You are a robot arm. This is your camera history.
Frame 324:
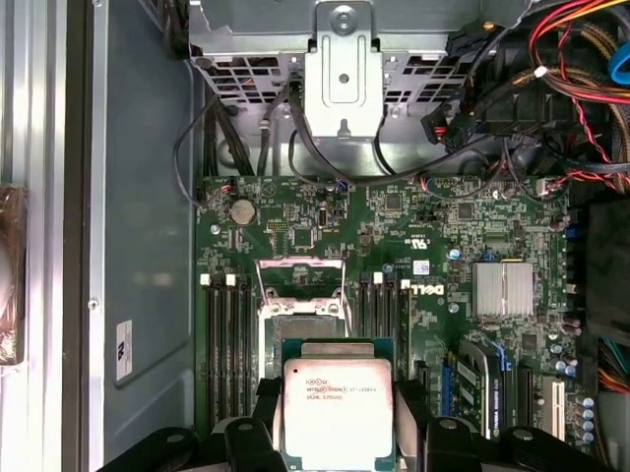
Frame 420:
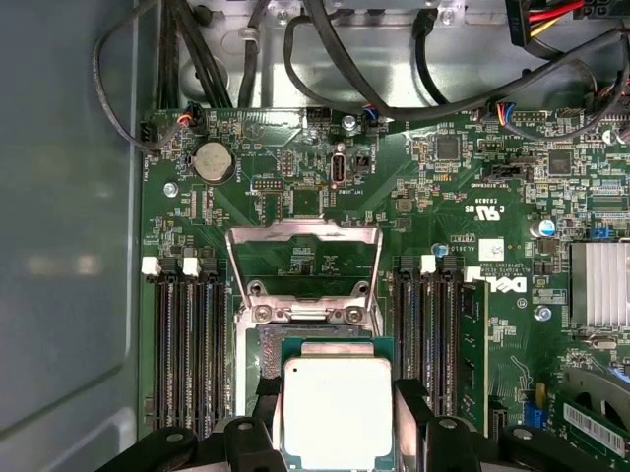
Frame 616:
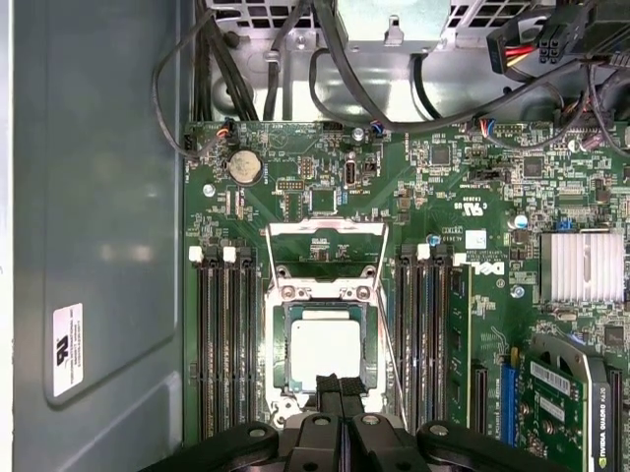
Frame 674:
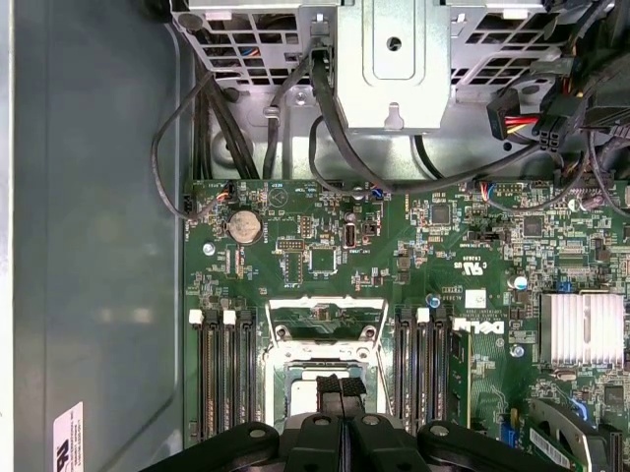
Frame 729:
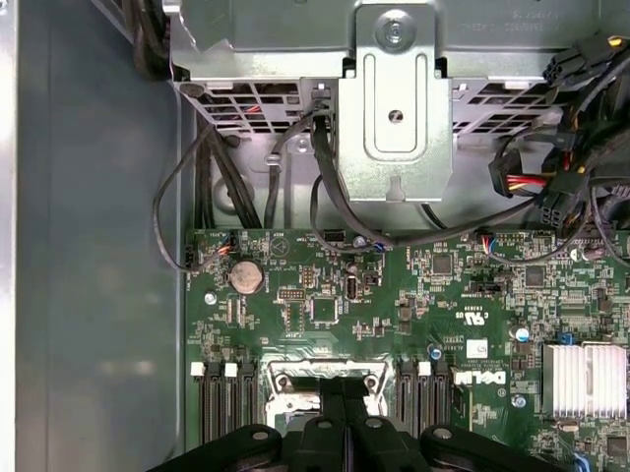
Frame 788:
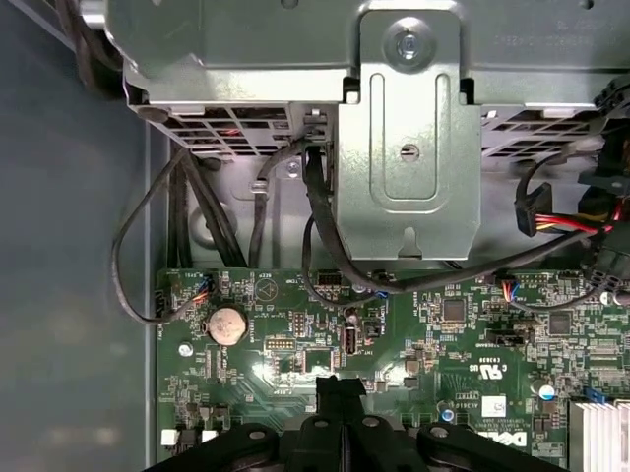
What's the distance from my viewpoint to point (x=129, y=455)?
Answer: 188 millimeters.
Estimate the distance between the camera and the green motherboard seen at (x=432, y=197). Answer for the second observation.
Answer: 203 millimeters.
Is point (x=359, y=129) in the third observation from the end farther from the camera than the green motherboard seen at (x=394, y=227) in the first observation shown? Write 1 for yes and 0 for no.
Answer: 0
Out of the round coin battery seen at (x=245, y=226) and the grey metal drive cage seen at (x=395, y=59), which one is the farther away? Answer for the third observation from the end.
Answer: The round coin battery.
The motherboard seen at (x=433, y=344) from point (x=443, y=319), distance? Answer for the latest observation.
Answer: 15 millimeters.
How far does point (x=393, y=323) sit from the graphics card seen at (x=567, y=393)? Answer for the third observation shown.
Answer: 96 millimeters.
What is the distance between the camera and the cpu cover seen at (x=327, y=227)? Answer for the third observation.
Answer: 246 millimeters.
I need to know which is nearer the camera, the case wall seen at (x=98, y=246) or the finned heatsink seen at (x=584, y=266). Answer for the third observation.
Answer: The case wall.
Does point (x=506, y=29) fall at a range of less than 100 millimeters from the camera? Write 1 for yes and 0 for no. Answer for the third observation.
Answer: 0
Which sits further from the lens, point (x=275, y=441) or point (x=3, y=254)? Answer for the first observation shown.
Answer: Point (x=3, y=254).
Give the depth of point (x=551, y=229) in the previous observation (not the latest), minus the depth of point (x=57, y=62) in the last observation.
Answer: 118 millimeters.
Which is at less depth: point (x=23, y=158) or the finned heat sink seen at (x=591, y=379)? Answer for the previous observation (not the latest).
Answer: Point (x=23, y=158).
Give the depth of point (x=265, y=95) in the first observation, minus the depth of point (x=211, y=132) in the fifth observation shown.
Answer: 65 millimeters.
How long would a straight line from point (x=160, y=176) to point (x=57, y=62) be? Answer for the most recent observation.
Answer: 67 millimeters.
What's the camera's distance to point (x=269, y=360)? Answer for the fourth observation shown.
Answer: 245 millimeters.
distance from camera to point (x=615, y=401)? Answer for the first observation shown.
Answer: 293 millimeters.
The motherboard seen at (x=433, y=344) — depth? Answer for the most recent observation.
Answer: 212 millimeters.
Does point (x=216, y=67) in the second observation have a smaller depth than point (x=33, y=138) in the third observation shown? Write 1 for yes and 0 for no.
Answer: 0
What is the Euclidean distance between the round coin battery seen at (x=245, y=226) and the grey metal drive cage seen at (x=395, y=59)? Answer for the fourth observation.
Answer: 129 millimeters.
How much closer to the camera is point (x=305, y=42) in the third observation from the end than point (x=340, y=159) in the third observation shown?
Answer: 48 millimeters.
